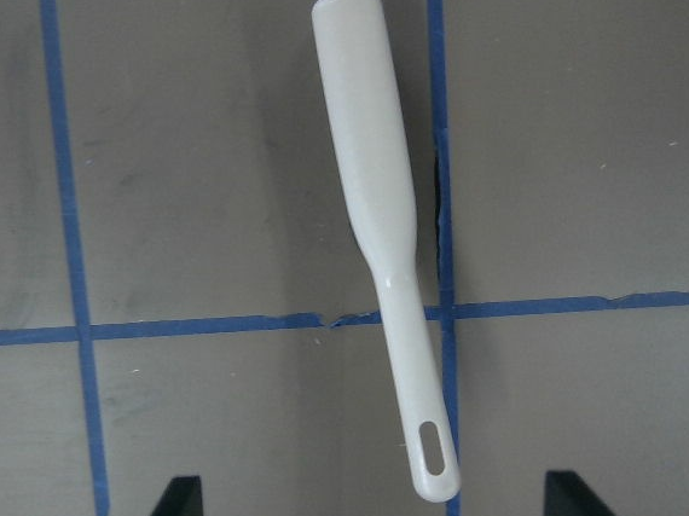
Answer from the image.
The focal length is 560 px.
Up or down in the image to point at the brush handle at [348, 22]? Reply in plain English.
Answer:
Move the hand up.
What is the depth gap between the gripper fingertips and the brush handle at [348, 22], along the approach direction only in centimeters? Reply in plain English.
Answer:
15.1 centimetres more.
